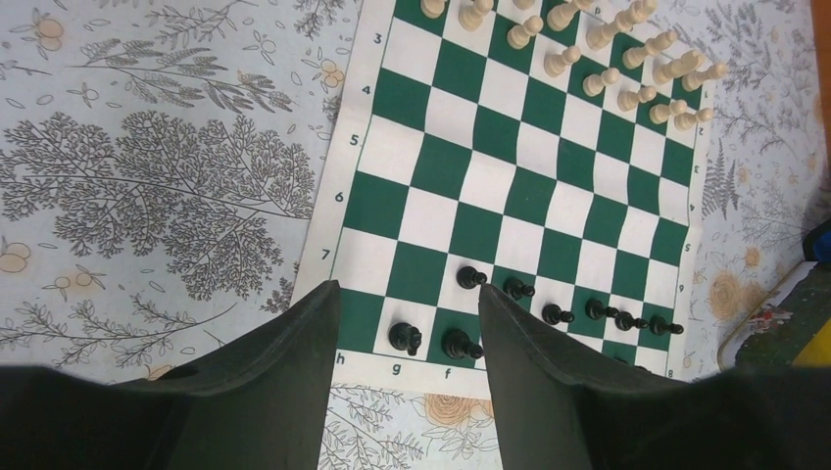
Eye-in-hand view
Q: Range to the black pawn at <471, 278>? Round it.
A: 28 cm
Q: What advance is still needed to bring the fingertips level with the board at <494, 173>? Round it.
A: 15 cm
Q: Should you shift left or right to be lined up with the board at <494, 173>?
A: right
Q: Lateral shift needed to align the end effector with the black pawn at <471, 278>? Round it.
A: 4 cm to the right
